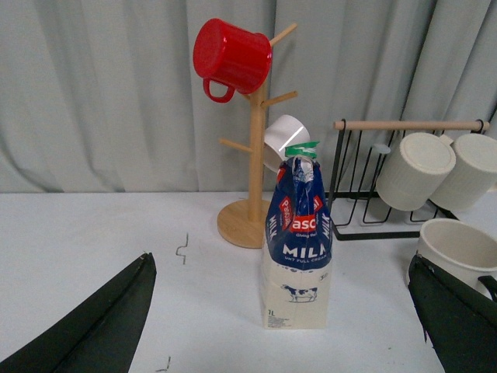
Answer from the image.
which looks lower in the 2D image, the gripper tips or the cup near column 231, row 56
The gripper tips.
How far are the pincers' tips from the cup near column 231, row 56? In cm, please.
29.3 cm.
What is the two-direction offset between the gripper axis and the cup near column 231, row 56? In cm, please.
Left by 2.7 cm; up by 2.8 cm.
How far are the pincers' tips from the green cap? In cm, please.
20.5 cm.
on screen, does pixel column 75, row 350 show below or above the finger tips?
Below.
